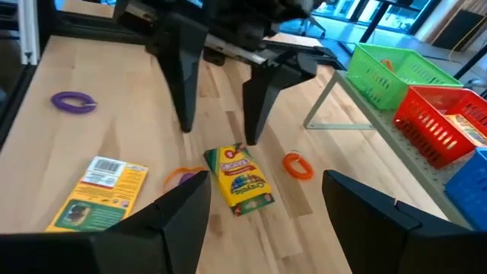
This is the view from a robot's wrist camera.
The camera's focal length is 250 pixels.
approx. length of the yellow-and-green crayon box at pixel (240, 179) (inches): 4
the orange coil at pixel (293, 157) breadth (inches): 2
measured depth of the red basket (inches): 15
